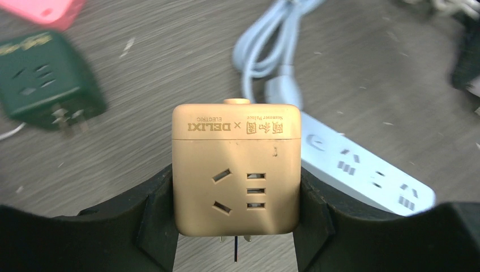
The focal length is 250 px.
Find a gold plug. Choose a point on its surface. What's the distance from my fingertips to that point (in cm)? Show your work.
Where the fingertips would meet: pixel (235, 167), depth ≈ 14.9 cm
Gold plug: pixel (235, 170), depth ≈ 10.4 cm
Forward = object depth − fingertip depth = 10.4 − 14.9 = -4.5 cm
Right of the fingertips ≈ 0.0 cm
Down from the fingertips ≈ -0.4 cm
Distance = √(forward² + right² + down²) = √((-4.5)² + 0.0² + (-0.4)²) = 4.5 cm
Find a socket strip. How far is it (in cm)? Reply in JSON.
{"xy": [368, 173], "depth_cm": 23.3}
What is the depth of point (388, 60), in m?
0.296
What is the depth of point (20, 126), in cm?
20.4
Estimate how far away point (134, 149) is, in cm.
23.0
